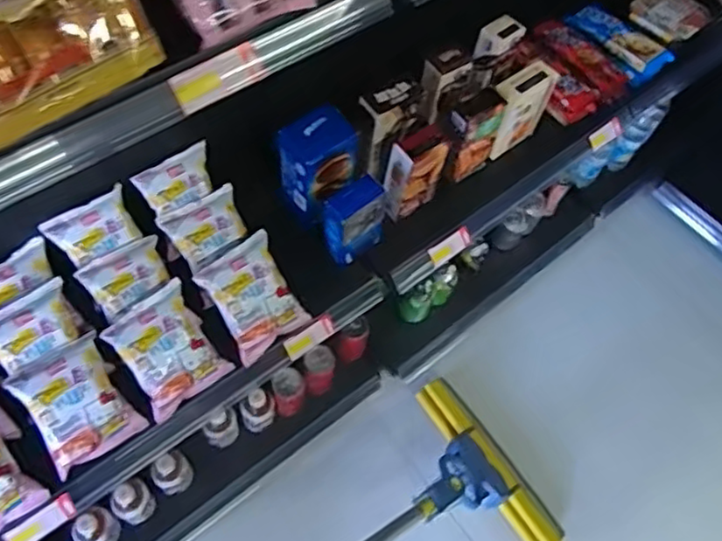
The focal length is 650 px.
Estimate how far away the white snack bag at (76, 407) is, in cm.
94.1
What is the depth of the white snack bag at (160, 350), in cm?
98.6
